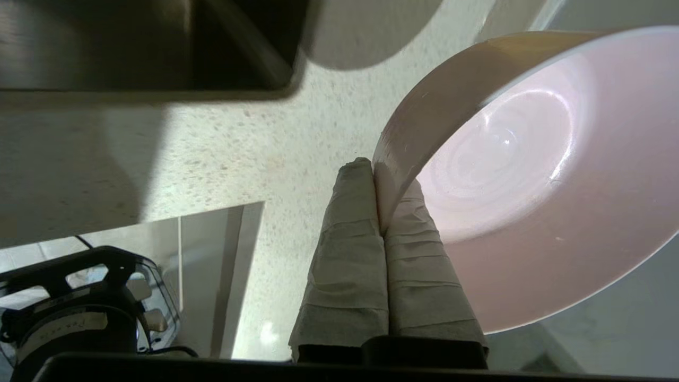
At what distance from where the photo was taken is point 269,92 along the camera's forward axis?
0.25 m

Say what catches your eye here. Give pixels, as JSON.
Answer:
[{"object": "tabletop", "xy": [223, 154]}, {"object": "pale pink bowl", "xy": [530, 175]}, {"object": "sink", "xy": [144, 48]}]
